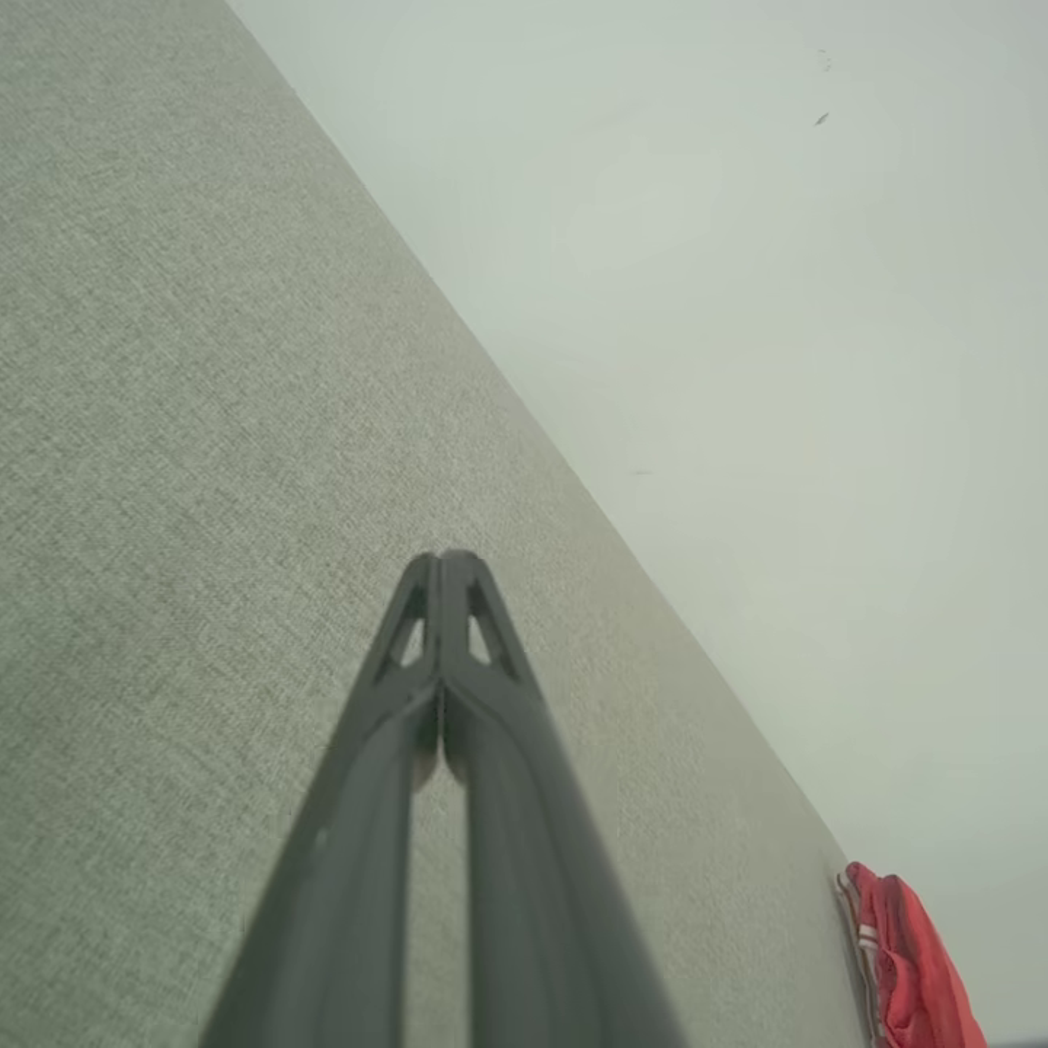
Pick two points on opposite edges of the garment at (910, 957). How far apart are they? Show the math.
Real size ≈ 6.2 cm
Opposite edges: (863, 973), (944, 946)
Size in pixels = √((944 - 863)² + (973 - 946)²) = 85 px
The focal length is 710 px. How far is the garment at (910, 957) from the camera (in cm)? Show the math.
Depth = focal length × real size / size in pixels = 710 × 6.2 / 85 = 51.8 cm
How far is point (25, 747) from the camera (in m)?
0.156
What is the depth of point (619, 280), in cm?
56.8
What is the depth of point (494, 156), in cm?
53.5
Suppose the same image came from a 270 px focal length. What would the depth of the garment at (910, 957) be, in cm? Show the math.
Depth = focal length × real size / size in pixels = 270 × 6.2 / 85 = 19.7 cm
